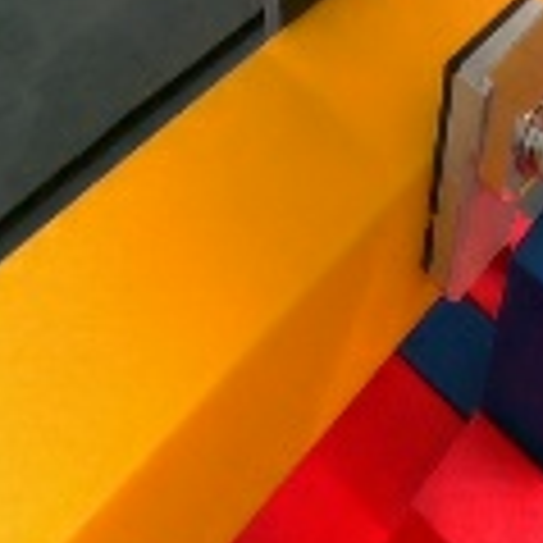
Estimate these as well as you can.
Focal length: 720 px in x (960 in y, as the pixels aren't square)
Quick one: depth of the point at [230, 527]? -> About 0.123 meters
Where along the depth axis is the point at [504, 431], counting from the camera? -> About 0.220 meters
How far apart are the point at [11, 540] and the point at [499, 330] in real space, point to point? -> About 0.148 meters
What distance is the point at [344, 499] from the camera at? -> About 0.225 meters
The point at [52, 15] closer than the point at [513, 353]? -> Nope
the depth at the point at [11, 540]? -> About 0.091 meters
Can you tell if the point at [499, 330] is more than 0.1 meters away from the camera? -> Yep
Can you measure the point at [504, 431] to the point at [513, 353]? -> About 0.028 meters
